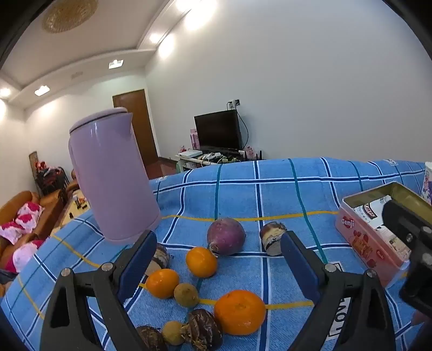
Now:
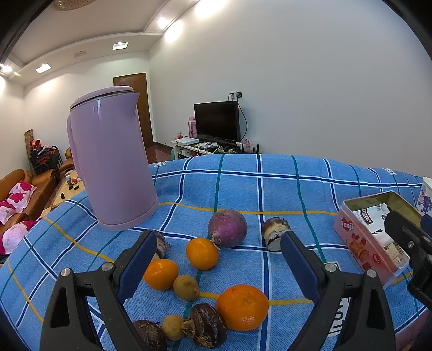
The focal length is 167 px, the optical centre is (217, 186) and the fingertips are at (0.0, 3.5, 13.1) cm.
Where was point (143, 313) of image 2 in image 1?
[147, 321]
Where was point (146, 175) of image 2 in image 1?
[147, 190]
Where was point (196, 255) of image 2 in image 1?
[194, 263]
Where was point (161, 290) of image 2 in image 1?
[164, 299]
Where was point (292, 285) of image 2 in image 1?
[292, 289]
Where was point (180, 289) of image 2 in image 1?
[180, 296]
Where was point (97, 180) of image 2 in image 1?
[101, 199]
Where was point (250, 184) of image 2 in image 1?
[248, 191]
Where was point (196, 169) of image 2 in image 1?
[195, 181]
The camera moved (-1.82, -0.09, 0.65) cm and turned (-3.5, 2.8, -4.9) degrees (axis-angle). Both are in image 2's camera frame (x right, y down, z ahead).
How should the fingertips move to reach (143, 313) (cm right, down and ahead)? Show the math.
Match in image 1: (147, 321)
Lens distortion: too large to triangulate
Depth ≈ 12.3 cm
Right of the camera ≈ -7.8 cm
Down from the camera ≈ 13.4 cm
From the fingertips = (right, down, depth) - fingertips = (-7.8, 13.4, 12.3) - (0.0, 3.5, 13.1) = (-7.8, 9.9, -0.8) cm
Is that point where the fingertips would close? no
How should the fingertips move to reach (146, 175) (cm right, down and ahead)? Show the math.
Match in image 1: (147, 190)
Lens distortion: small
With the camera's turn undone = (147, 190) rotated by (3.5, -2.8, 4.9) degrees = (137, 173)
Disparity in x = 137 - 146 = -9 px, too small to triangulate
Depth ≈ 27.6 cm
Right of the camera ≈ -12.6 cm
Down from the camera ≈ -2.0 cm
From the fingertips = (right, down, depth) - fingertips = (-12.6, -2.0, 27.6) - (0.0, 3.5, 13.1) = (-12.6, -5.5, 14.5) cm
Is that point where the fingertips would close? no
